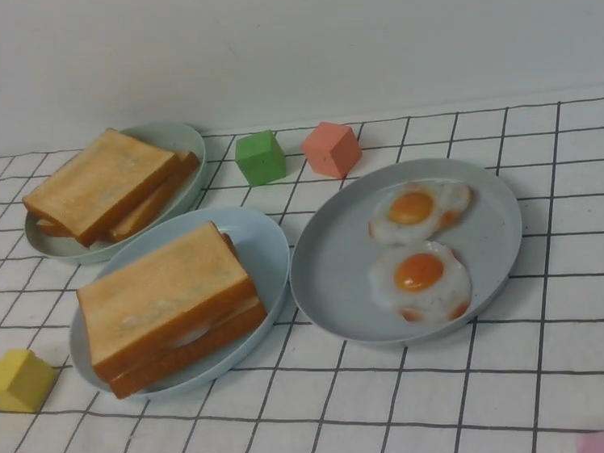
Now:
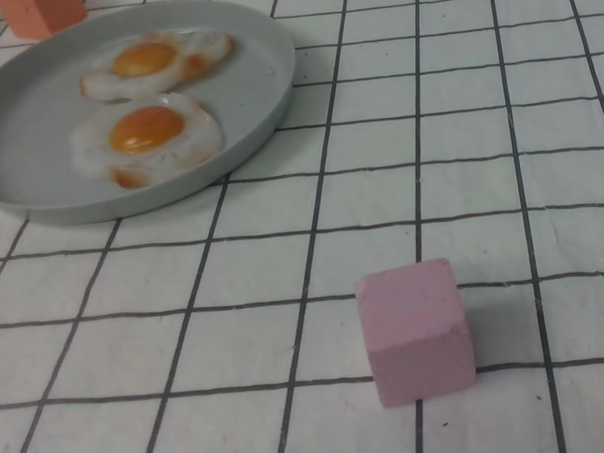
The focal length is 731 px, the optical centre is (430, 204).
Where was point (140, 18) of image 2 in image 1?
[405, 171]
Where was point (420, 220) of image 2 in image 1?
out of view
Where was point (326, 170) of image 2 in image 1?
[546, 318]
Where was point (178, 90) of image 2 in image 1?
[437, 237]
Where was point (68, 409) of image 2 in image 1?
out of view
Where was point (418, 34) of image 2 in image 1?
out of view
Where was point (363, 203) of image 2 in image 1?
[575, 351]
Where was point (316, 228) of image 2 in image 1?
[541, 370]
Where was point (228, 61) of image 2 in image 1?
[470, 210]
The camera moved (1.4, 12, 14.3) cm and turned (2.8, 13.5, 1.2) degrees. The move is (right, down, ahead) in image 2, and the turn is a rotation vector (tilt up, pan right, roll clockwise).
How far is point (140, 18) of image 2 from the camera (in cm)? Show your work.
In image 1: (405, 171)
Lens distortion: small
Without the rotation = (405, 171) rotated by (-2.8, -13.5, -1.2) degrees = (228, 209)
Shift in y = 209 − 18 = 191 px
Pixels from centre = 209 − 204 = 5 px
Depth = (focal length × move down − pixels from centre × move ahead) / shift = (731 × 12 − 5 × 14.3) / 191 = (8772 − 71.5) / 191 = 8700.5 / 191 = 45.6 cm
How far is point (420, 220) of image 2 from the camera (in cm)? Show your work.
In image 1: out of view, so can't triangulate
Depth ≈ 32.9 cm
